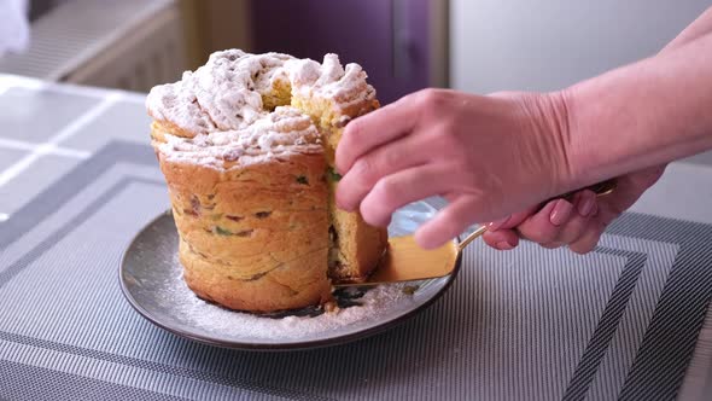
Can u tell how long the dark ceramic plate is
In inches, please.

Approx. 7.6 inches

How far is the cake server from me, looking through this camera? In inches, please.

Approx. 36.6 inches

